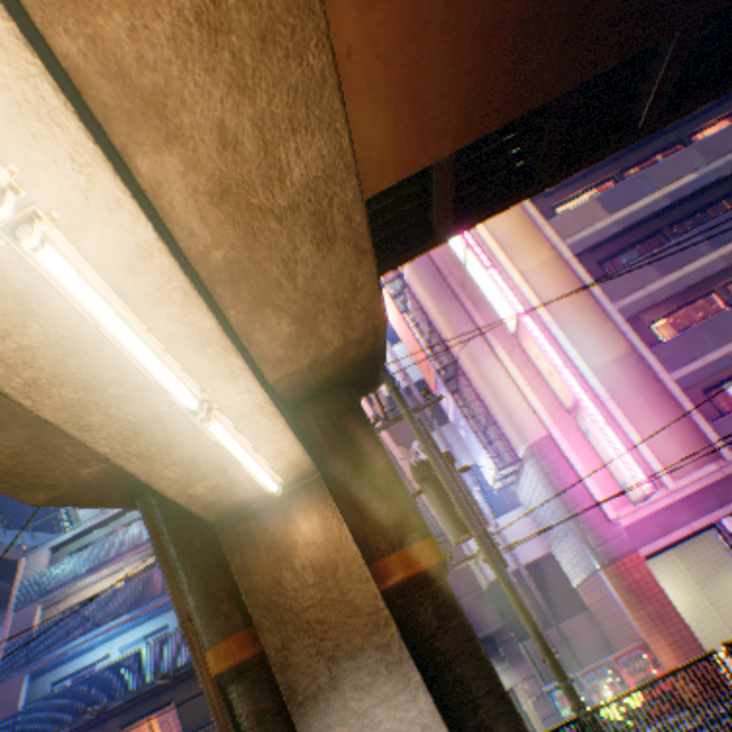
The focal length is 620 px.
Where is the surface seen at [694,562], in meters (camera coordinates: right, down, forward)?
(13.40, 8.23, 25.72)

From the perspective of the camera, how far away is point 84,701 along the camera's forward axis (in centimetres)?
1864

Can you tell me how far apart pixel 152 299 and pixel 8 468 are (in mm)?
3009

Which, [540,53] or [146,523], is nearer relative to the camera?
[540,53]

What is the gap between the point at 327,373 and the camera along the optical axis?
301 inches

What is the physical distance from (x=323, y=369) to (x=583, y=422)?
15.0 meters

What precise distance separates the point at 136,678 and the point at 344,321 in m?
17.9

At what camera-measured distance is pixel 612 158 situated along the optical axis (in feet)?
90.0

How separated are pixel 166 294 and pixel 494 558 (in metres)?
7.99

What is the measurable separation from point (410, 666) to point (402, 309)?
23135mm

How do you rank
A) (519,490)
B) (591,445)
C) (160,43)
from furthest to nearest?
(519,490) → (591,445) → (160,43)

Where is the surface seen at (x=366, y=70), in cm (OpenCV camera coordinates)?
(-3, -229, 544)

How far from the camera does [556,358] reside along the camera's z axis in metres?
20.7

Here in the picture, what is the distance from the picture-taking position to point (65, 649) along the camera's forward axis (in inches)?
835

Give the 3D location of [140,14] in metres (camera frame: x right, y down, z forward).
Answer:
(-1.18, -1.76, 3.44)

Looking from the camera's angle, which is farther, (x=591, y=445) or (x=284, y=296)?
(x=591, y=445)

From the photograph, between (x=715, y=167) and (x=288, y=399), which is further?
(x=715, y=167)

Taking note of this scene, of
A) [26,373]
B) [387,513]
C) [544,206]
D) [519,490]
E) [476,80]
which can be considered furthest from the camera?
[544,206]

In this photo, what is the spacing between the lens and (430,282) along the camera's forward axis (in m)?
24.9

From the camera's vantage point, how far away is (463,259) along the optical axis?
2424 cm

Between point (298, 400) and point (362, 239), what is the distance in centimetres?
307

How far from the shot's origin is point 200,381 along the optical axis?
198 inches

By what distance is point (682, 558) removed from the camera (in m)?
25.9
